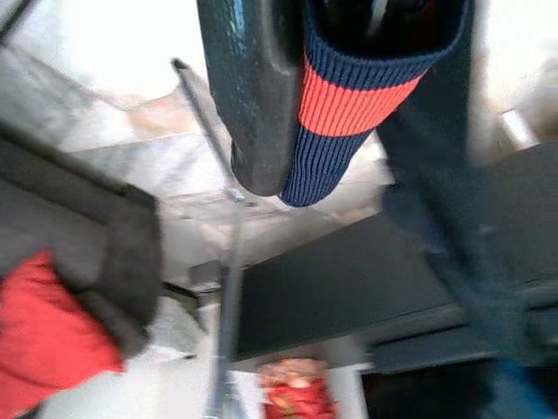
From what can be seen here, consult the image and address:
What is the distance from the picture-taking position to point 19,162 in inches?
35.68

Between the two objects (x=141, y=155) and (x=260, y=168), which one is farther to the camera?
(x=141, y=155)

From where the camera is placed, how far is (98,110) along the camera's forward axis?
937 mm

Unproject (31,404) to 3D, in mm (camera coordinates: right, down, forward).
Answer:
(-639, 492, 895)

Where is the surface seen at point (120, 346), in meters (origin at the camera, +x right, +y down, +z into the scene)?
(-0.412, 0.343, 0.901)

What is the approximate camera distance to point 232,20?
0.207 ft

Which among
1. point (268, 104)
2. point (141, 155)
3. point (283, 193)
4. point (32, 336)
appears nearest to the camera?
point (268, 104)

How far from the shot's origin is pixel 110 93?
90.1 centimetres

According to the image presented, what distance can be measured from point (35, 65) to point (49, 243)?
43.0cm

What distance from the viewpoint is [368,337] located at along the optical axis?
953 mm

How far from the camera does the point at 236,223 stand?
2.493 ft

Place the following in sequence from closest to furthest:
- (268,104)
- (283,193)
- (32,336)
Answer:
(268,104) < (283,193) < (32,336)

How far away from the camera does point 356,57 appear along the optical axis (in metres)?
0.055

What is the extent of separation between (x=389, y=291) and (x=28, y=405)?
97.6 cm

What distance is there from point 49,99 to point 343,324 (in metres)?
0.981

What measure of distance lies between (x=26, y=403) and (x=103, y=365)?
0.246 meters

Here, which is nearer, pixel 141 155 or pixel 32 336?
pixel 32 336

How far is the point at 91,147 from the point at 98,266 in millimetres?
365

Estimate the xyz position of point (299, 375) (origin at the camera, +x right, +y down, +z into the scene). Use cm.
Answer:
(6.5, 52.3, 112.4)

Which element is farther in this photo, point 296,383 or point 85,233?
point 296,383

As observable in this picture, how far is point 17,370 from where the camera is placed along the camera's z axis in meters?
0.842

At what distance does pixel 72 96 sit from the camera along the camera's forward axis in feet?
2.962

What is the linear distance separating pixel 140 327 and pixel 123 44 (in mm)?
725
